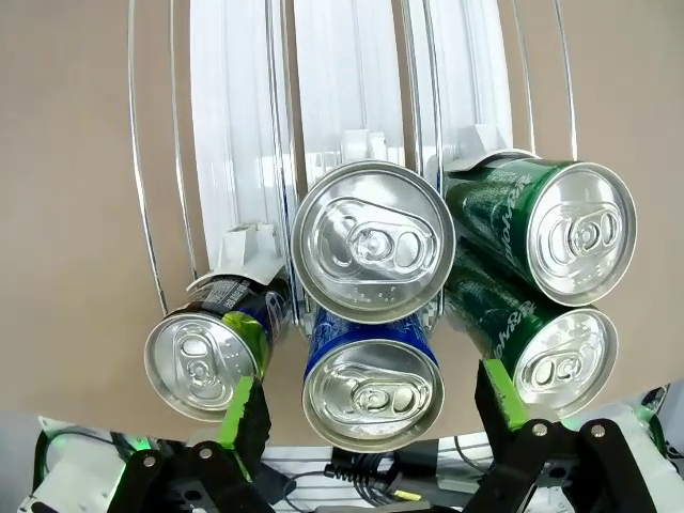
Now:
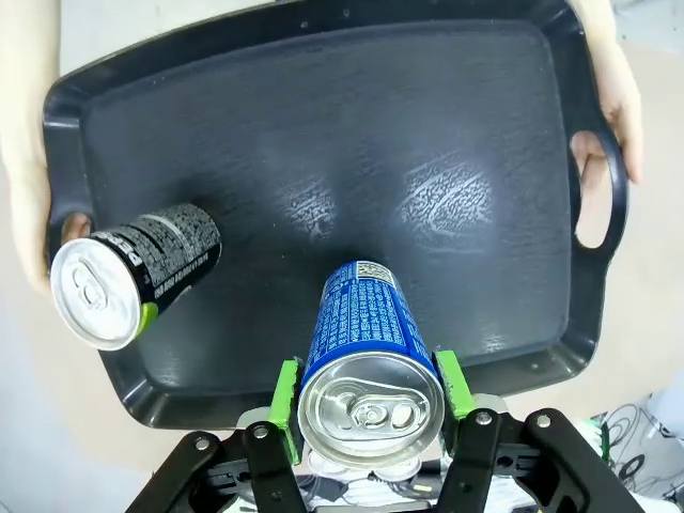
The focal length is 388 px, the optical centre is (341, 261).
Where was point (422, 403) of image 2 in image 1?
moved
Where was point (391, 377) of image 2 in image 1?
moved
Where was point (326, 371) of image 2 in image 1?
moved
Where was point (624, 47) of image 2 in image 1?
out of view
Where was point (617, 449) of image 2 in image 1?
hidden
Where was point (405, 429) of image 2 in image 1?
moved
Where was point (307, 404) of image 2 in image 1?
moved
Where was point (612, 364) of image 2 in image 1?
out of view
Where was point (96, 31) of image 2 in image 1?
out of view
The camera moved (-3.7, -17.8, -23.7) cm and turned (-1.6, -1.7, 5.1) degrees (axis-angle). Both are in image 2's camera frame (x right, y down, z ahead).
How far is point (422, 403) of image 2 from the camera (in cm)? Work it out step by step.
In image 1: it moved, so can't triangulate
Estimated depth: about 11.6 cm
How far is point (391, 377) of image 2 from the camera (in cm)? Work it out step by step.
In image 1: it moved, so can't triangulate
Estimated depth: about 11.7 cm
